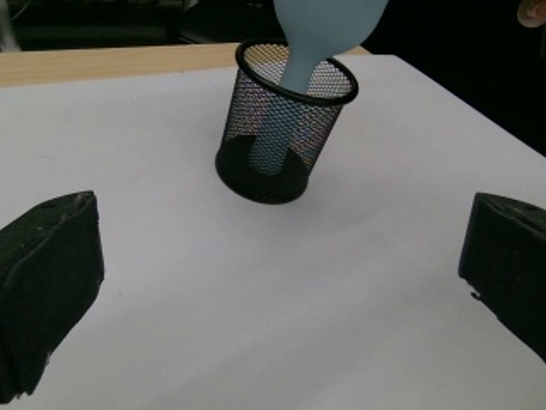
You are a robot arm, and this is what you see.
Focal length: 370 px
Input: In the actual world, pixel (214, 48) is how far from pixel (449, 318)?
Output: 43.6 cm
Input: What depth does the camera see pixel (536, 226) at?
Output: 7.2 cm
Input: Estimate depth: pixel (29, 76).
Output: 36.1 cm
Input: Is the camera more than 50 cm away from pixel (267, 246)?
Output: No
